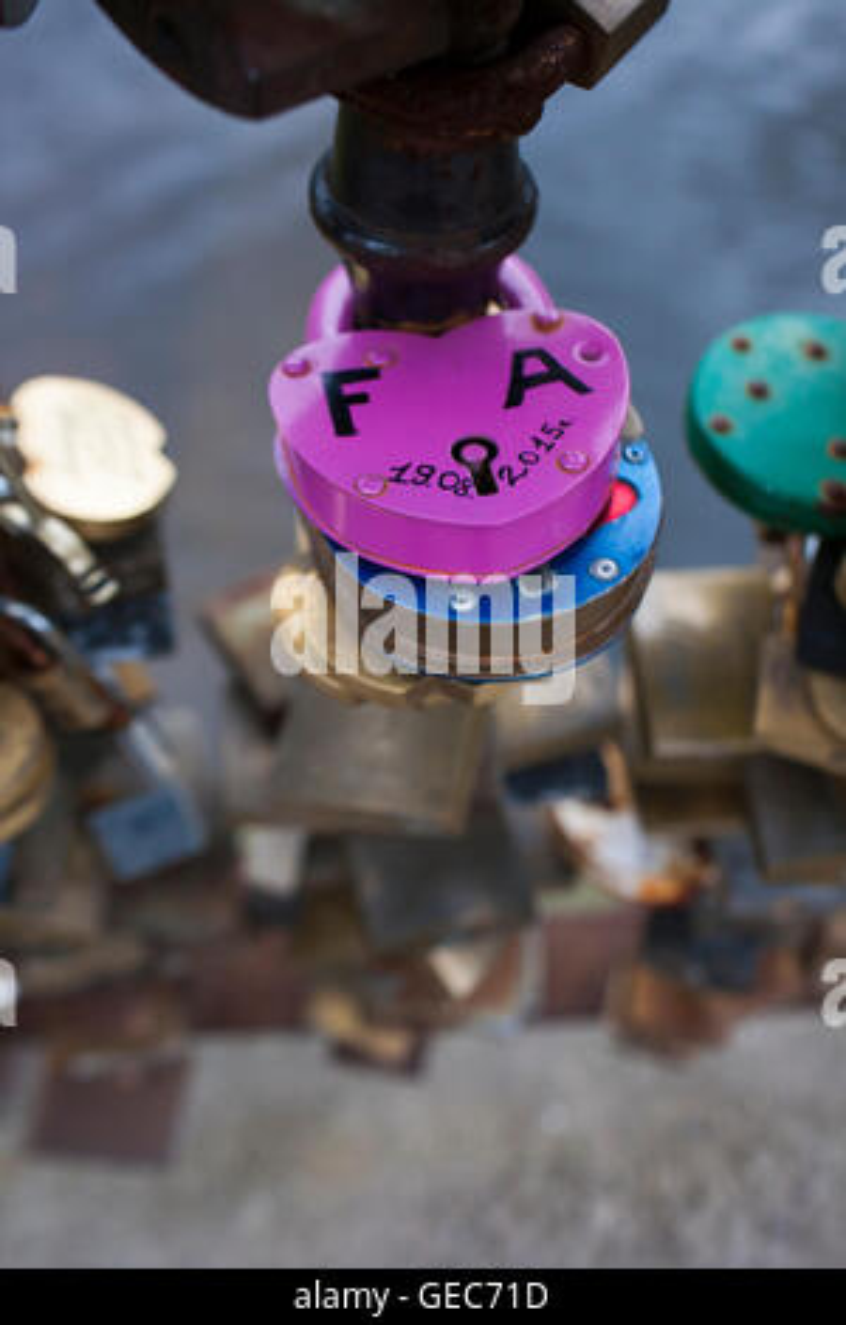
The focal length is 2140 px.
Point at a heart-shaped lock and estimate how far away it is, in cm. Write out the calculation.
Position in the image: (455, 438)
Opposite edges: (280, 455), (624, 421)
Size in the image = sqrt((624 - 280)**2 + (455 - 421)**2) = 346 px
Real size ~ 6.3 cm
Distance from the camera = focal length * real size / size in the image = 2140 * 6.3 / 346 = 39.0 cm
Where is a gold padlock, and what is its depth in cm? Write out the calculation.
Position in the image: (370, 768)
Opposite edges: (258, 773), (480, 759)
Size in the image = sqrt((480 - 258)**2 + (773 - 759)**2) = 222 px
Real size ~ 5.4 cm
Distance from the camera = focal length * real size / size in the image = 2140 * 5.4 / 222 = 52.1 cm
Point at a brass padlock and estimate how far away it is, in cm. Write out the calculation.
Position in the image: (348, 655)
Opposite edges: (274, 604), (486, 706)
Size in the image = sqrt((486 - 274)**2 + (706 - 604)**2) = 235 px
Real size ~ 4.8 cm
Distance from the camera = focal length * real size / size in the image = 2140 * 4.8 / 235 = 43.7 cm
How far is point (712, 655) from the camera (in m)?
0.561
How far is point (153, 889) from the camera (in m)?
0.653
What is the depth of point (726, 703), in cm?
55.4
